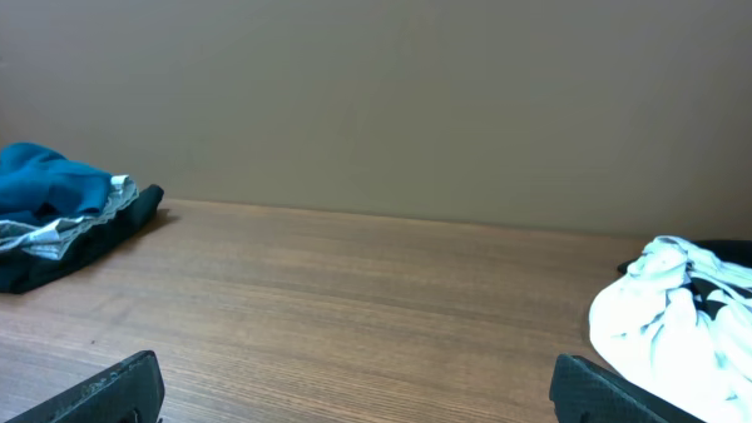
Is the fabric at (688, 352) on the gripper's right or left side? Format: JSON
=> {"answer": "right"}
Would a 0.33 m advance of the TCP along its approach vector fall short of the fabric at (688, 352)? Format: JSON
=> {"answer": false}
